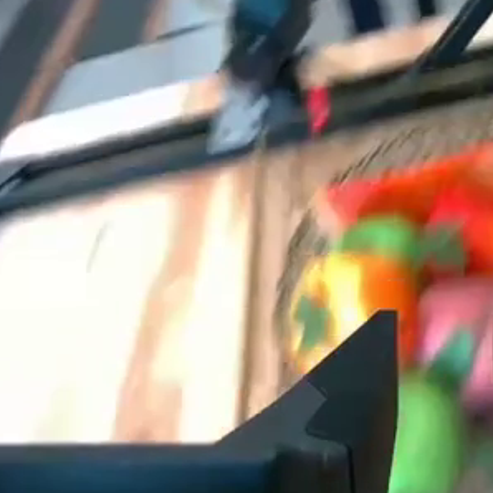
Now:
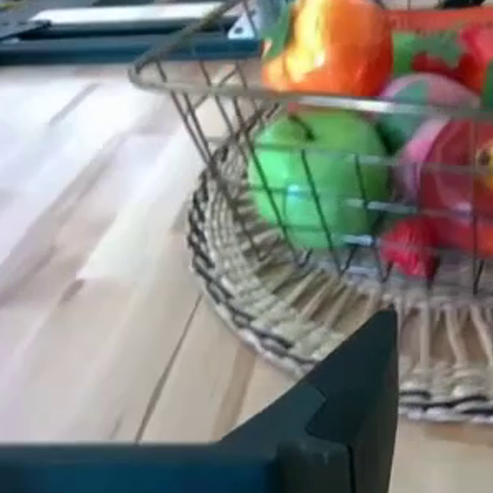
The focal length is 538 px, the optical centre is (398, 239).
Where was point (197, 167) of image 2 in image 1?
[238, 311]
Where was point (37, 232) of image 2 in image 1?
[124, 416]
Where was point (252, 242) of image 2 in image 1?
hidden
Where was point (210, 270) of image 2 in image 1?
hidden
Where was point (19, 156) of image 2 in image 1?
[71, 329]
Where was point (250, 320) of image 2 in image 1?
hidden
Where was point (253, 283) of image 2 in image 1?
hidden
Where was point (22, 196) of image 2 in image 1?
[94, 376]
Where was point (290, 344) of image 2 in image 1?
out of view
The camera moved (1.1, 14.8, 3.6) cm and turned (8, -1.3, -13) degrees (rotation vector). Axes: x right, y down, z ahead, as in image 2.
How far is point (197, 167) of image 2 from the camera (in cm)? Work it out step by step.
In image 1: (238, 311)
Lens distortion: small
Without the rotation = (238, 311) rotated by (-8, 1.3, 13) degrees = (227, 350)
Disparity in y = 350 - 167 = 183 px
Pixels from centre = 350 - 239 = 111 px
Depth = (focal length · move down - pixels from centre · move ahead) / disparity = (538 · 14.8 - 111 · 3.6) / 183 = (7962.4 - 399.6) / 183 = 7562.8 / 183 = 41.3 cm
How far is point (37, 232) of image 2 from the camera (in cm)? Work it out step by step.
In image 1: (124, 416)
Lens distortion: too large to triangulate
Depth ≈ 36.2 cm
